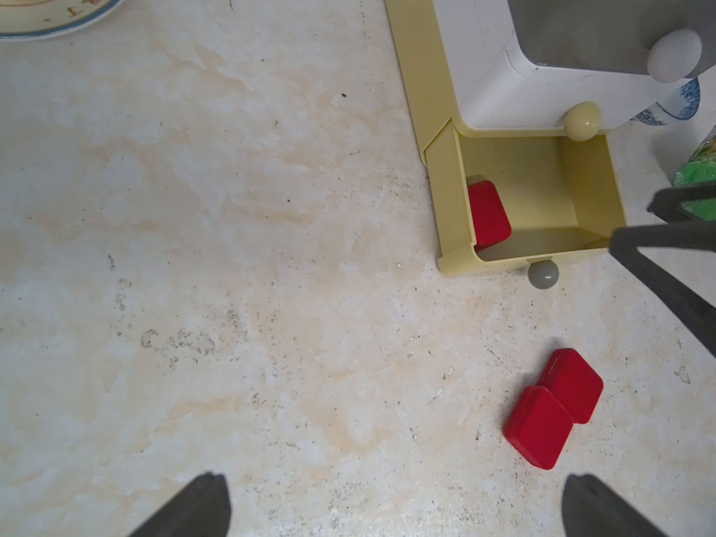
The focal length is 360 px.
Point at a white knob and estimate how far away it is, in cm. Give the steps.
Location: (673, 57)
Endpoints: (658, 39), (690, 71)
Size in the image = √((690 − 658)² + (71 − 39)²) = 45 px
True size ≈ 2.8 cm
Distance from the camera = focal length × true size ÷ size in the image = 360 × 2.8 ÷ 45 = 22.4 cm
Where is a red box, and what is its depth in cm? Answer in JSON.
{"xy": [569, 377], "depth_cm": 35.7}
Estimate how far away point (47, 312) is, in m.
0.235
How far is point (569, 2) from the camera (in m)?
0.199
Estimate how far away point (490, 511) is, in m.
0.327
